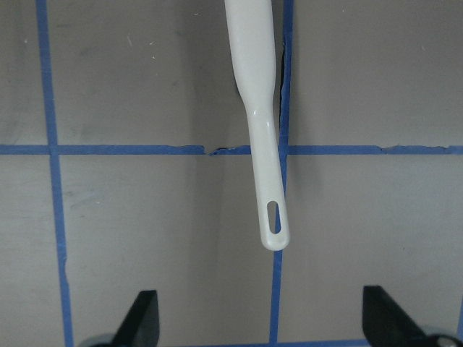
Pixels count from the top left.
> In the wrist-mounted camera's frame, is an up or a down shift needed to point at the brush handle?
Up.
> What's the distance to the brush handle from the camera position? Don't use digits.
Twenty-eight centimetres.
